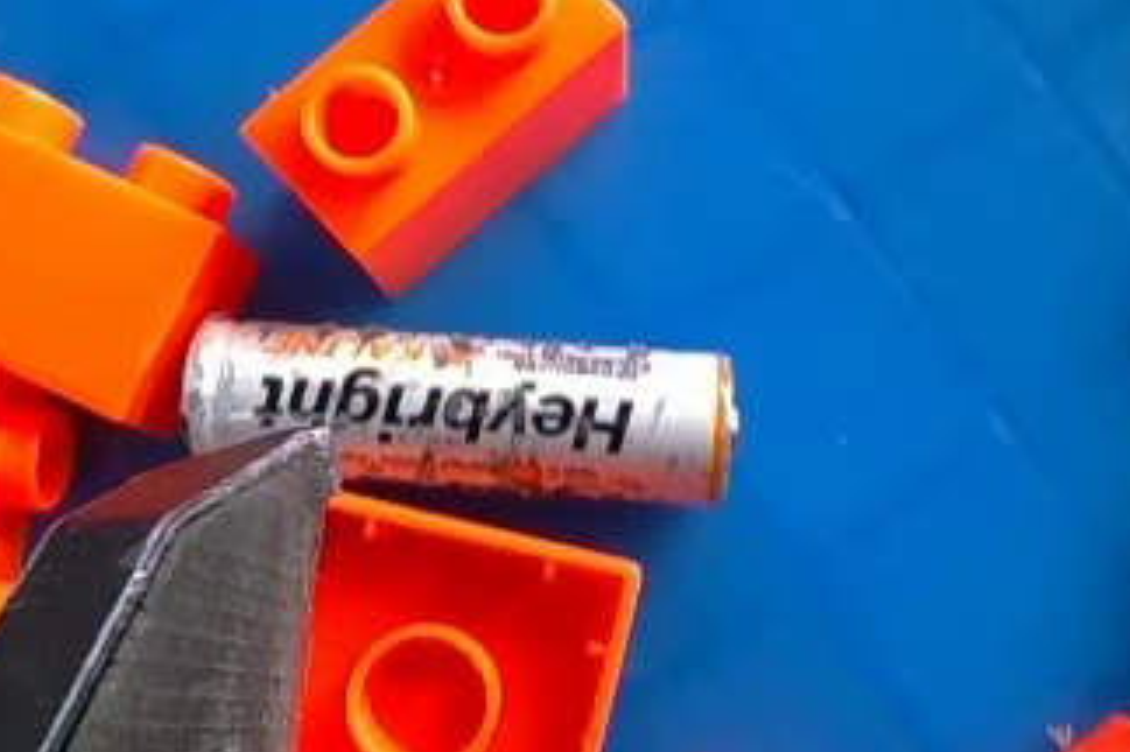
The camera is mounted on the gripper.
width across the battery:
1.3 centimeters
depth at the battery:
11.4 centimeters
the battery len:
4.6 centimeters
